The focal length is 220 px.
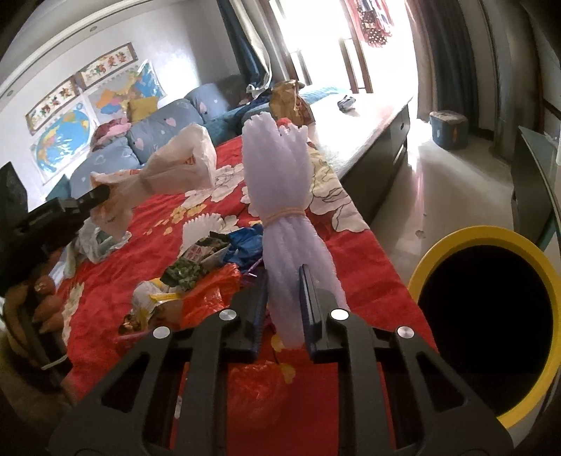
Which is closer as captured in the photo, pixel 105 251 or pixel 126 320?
pixel 126 320

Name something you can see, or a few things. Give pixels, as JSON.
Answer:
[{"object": "bin", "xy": [491, 238]}]

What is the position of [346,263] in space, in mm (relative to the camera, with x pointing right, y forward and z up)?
(59, 184, -36)

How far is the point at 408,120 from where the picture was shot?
117.3cm

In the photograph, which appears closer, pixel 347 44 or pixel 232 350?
pixel 232 350

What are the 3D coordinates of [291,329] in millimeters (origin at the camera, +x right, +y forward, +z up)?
(6, 106, -57)

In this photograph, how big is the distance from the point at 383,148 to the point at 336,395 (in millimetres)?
931

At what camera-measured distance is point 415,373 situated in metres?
0.043

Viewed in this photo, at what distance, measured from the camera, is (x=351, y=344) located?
5.9 centimetres

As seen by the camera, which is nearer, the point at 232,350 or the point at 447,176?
the point at 232,350

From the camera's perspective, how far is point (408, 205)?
0.981 m

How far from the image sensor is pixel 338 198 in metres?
0.250

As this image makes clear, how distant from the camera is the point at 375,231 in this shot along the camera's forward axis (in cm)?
94.0

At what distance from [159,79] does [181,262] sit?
10.473 feet

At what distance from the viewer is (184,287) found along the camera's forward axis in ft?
0.570

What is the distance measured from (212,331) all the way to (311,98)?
6.058 feet

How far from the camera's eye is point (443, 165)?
1103 mm

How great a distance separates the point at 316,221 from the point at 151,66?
10.827 feet
